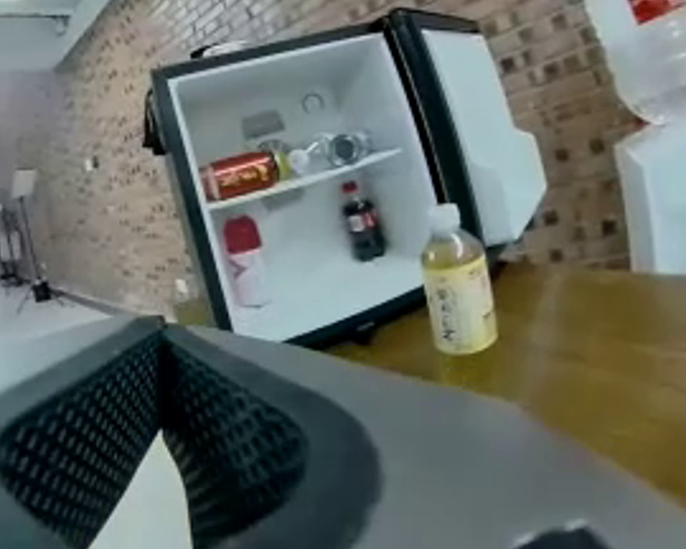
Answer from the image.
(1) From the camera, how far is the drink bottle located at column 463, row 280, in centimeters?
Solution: Depth: 40.4cm.
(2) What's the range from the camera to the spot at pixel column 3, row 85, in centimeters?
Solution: That's 286.7cm.
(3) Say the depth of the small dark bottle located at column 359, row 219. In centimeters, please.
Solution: Approximately 83.1cm.
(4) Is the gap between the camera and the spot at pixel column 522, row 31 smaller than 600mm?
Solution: No.
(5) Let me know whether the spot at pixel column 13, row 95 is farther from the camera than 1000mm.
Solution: Yes.
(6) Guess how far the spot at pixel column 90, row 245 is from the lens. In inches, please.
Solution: 126.5in from the camera.
